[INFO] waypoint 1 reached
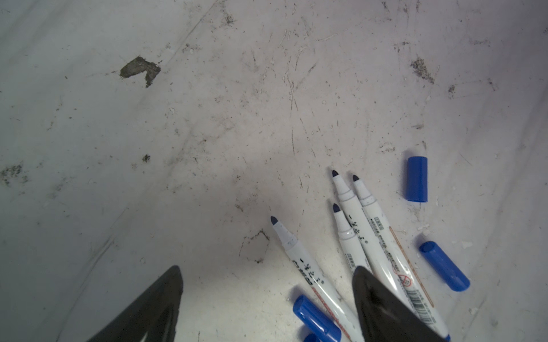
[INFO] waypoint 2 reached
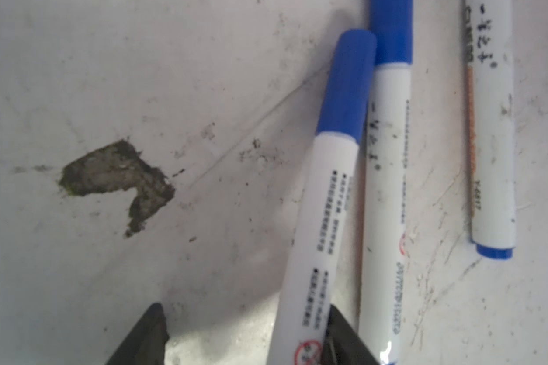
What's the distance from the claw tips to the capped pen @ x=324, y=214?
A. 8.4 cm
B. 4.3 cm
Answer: B.
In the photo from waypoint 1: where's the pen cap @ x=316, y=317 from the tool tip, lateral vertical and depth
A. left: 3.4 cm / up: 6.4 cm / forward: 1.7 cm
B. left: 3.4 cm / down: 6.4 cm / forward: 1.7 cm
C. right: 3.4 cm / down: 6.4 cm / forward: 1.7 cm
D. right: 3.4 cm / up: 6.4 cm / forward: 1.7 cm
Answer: C.
